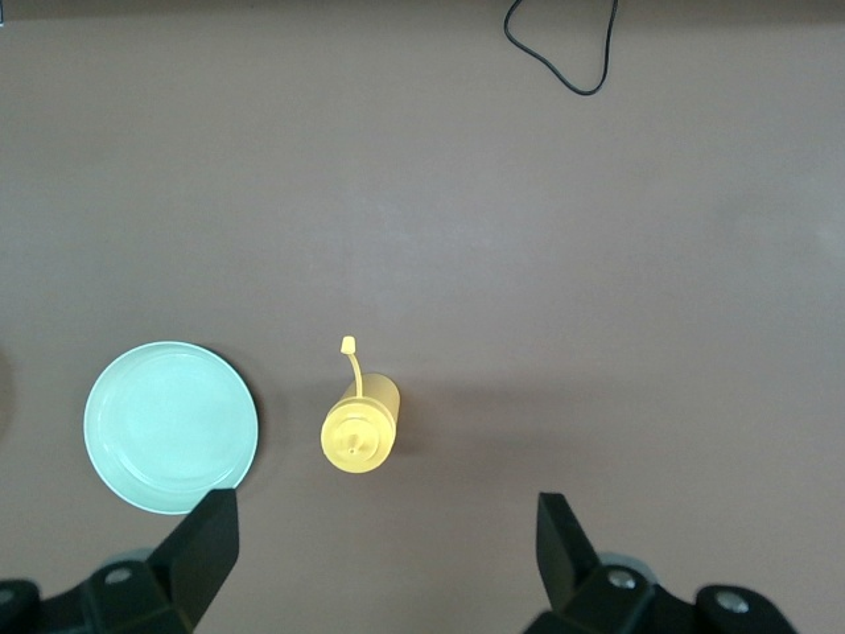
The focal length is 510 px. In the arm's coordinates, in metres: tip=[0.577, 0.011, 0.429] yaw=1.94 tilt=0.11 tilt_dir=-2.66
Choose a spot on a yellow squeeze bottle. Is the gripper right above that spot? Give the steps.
Yellow squeeze bottle: pixel (359, 428)
Spot straight below the gripper: (418, 367)
Gap right in the image ~ -0.045 m
Gap up in the image ~ -0.033 m
Image right, in the arm's axes = (cos(yaw), sin(yaw)) = (cos(1.94), sin(1.94)) = (-0.361, 0.933)
Image up, in the arm's axes = (-sin(yaw), cos(yaw)) = (-0.933, -0.361)
Move = gap right * image right + gap up * image up = -0.045 * (-0.361, 0.933) + (-0.033) * (-0.933, -0.361) = (0.047, -0.030) m
New position = tip + move = (0.577, 0.011) + (0.047, -0.030) = (0.624, -0.019) m
Distance to move = sqrt(0.047**2 + (-0.030)**2) = 0.056 m
Lined up (within 0.02 m)? 0.056 >= 0.02, so no
